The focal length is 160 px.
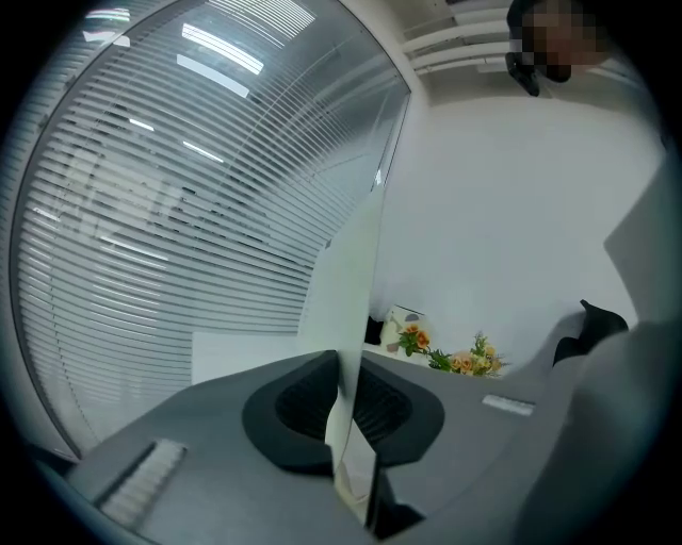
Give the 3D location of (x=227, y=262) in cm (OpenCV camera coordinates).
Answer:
(-27.5, -2.3, 34.3)

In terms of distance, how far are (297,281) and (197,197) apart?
1.164ft

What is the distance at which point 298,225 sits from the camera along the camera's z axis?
466mm

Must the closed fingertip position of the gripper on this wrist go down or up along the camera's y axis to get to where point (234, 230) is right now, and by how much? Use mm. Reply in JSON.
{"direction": "up", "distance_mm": 154}

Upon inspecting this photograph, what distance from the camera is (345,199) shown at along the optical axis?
57.6 centimetres

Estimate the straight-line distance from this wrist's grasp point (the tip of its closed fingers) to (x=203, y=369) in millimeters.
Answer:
308

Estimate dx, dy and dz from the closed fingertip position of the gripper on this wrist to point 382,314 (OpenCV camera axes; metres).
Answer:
(0.207, 0.169, 0.695)

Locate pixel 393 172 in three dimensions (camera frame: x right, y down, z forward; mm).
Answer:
(270, -504, 718)

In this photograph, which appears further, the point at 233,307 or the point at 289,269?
the point at 289,269

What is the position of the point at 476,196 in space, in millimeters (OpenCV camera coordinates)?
(686, -382, 621)

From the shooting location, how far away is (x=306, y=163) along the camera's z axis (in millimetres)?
427

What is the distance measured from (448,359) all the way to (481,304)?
0.31m

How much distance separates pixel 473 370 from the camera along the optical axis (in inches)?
13.68

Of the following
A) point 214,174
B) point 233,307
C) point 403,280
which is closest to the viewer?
point 214,174

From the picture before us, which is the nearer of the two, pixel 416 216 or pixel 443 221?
pixel 443 221

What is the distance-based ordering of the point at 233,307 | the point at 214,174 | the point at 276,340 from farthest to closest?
1. the point at 276,340
2. the point at 233,307
3. the point at 214,174

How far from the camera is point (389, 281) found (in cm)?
84.0

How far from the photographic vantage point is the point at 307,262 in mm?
515

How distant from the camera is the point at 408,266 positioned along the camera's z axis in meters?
0.81

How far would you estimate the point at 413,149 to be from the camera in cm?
85.7

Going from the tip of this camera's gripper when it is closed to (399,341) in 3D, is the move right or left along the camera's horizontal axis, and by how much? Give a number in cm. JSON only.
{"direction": "right", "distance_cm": 19.6}

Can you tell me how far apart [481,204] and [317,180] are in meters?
0.78

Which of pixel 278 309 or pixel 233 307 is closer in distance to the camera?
pixel 233 307

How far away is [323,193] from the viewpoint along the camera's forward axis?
19.75 inches

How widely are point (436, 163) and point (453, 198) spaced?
300 millimetres

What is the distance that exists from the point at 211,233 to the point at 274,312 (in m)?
0.28

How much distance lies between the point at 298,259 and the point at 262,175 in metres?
0.26
